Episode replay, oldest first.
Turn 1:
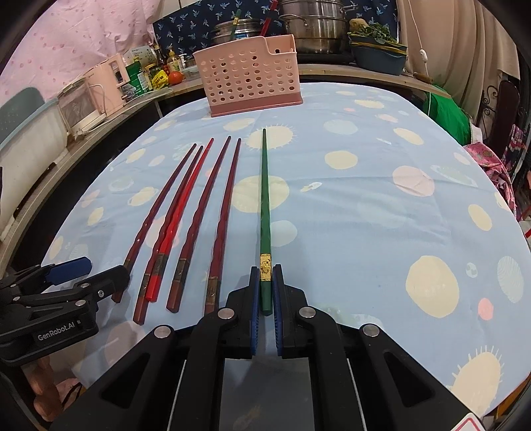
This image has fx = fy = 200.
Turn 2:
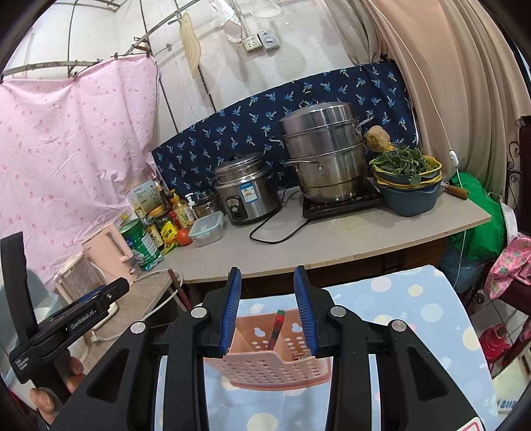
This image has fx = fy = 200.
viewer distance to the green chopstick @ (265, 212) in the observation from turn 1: 16.3 cm
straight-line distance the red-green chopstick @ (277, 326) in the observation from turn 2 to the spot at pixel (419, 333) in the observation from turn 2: 28.8 cm
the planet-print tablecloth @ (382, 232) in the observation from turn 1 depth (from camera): 13.5 cm
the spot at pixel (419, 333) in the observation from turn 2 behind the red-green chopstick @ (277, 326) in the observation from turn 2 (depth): 7.4 cm
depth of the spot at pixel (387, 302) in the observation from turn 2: 34.4 cm
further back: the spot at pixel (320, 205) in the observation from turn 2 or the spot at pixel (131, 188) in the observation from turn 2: the spot at pixel (131, 188) in the observation from turn 2
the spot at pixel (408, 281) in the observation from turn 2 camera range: 36.3 cm
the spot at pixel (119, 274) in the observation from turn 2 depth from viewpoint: 60.9 cm
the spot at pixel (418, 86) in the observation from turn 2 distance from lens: 55.3 cm
